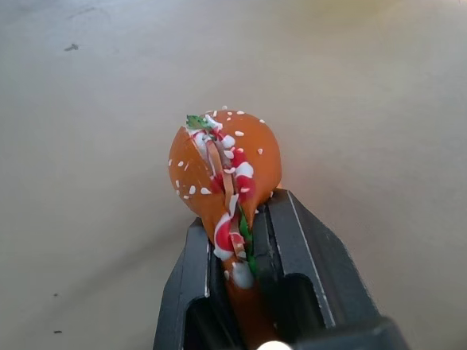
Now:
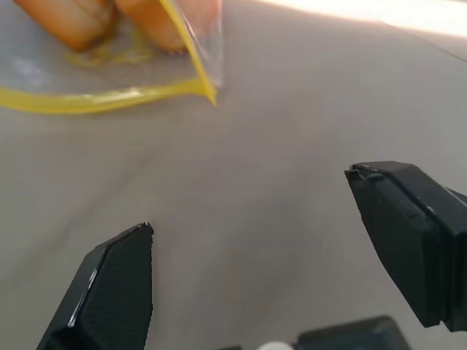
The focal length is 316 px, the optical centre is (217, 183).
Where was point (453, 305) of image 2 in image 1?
on the gripper
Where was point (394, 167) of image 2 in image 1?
on the gripper
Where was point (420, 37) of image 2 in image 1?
out of view
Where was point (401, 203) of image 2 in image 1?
on the gripper
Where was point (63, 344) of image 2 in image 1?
on the gripper
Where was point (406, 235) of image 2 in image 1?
on the gripper
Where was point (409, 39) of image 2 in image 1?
out of view
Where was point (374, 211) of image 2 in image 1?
on the gripper
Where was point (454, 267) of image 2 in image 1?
on the gripper
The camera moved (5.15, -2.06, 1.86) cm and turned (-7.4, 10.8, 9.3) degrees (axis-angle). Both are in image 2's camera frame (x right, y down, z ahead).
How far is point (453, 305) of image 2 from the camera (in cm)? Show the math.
Same point in image 1: it moves with the camera, so can't triangulate
Estimated depth ≈ 6.2 cm
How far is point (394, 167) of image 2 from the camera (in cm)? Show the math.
Same point in image 1: it moves with the camera, so can't triangulate
Estimated depth ≈ 8.0 cm
